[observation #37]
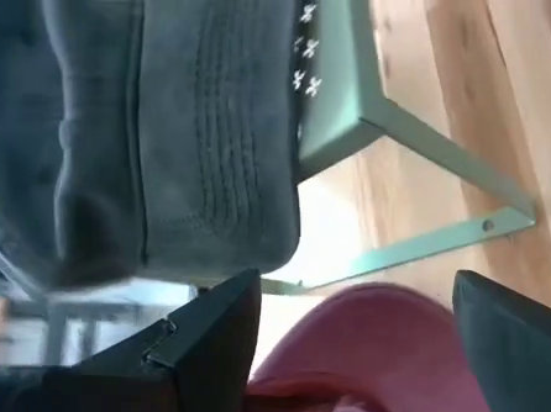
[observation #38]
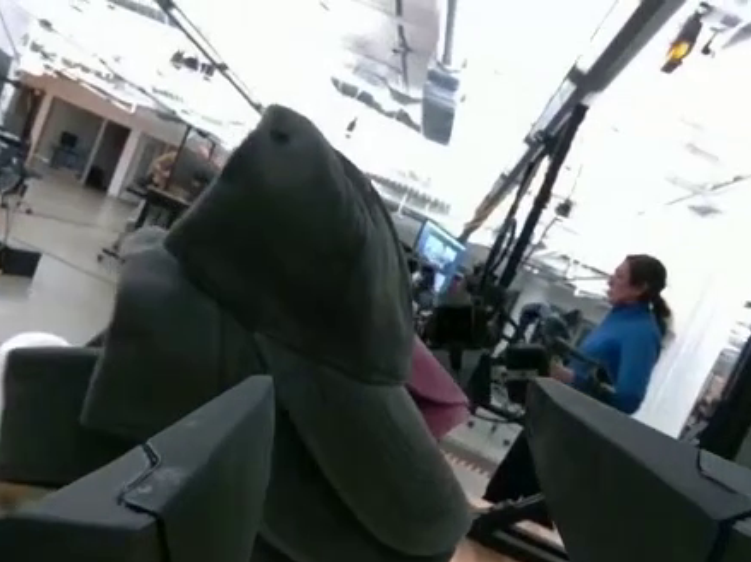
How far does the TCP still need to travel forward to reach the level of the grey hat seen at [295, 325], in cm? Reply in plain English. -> Approximately 10.7 centimetres.
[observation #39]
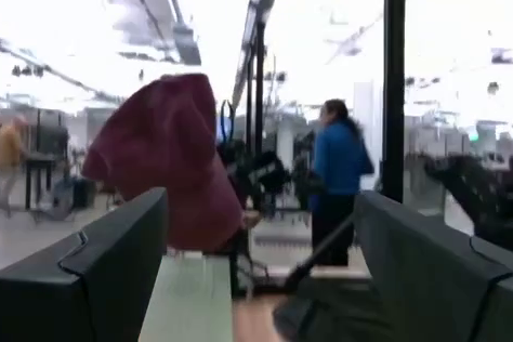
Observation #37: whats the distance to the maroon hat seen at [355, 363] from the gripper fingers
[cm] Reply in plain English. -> 16.4 centimetres away.
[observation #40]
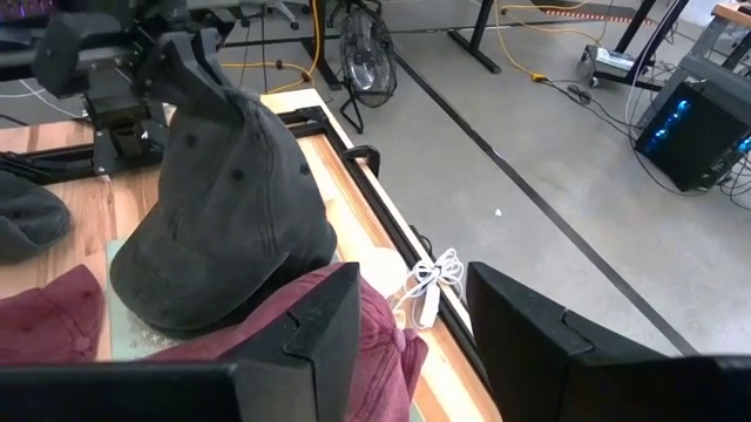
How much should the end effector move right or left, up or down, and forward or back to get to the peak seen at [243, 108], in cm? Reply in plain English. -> 12.3 centimetres to the left, 2.6 centimetres up and 21.7 centimetres forward, gripper frame.
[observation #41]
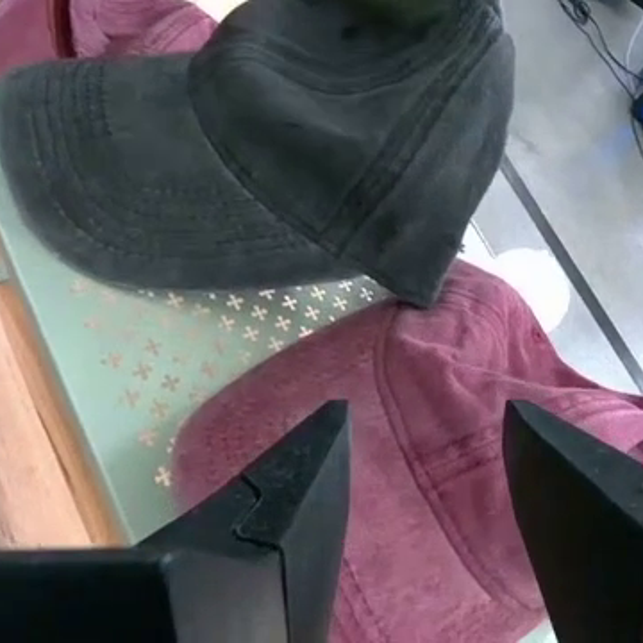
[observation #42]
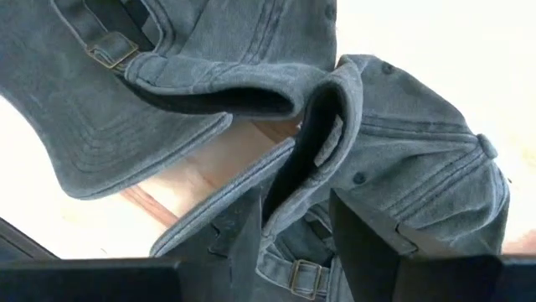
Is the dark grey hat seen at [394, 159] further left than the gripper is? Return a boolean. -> false
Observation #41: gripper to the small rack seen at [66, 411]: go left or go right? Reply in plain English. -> It's left for the small rack seen at [66, 411].
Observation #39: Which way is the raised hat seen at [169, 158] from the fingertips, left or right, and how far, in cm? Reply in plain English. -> Roughly 8.1 centimetres to the left for the raised hat seen at [169, 158].
